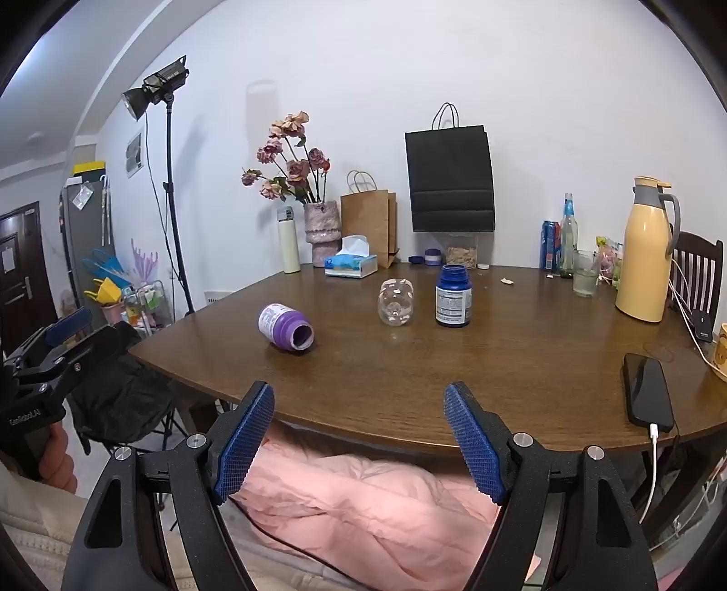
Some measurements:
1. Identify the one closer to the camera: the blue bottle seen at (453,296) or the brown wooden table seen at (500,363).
The brown wooden table
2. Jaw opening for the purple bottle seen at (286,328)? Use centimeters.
6.4 cm
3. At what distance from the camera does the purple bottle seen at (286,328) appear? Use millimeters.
397 mm
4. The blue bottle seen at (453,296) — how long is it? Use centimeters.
10.7 cm
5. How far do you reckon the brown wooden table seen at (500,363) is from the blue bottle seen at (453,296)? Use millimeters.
144 mm
